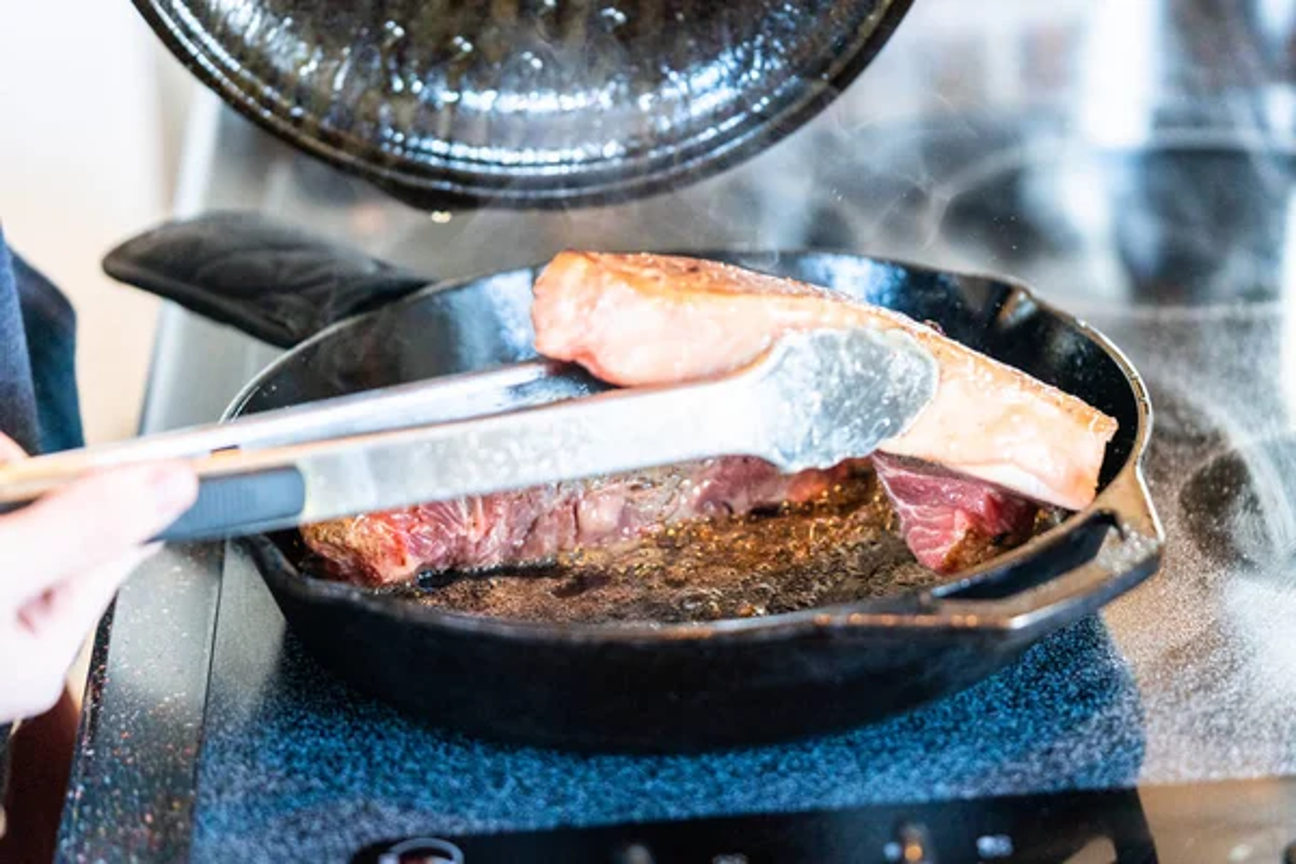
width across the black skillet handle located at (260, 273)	45 millimetres.
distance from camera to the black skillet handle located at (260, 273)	853 millimetres.
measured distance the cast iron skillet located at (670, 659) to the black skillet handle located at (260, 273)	314 millimetres.
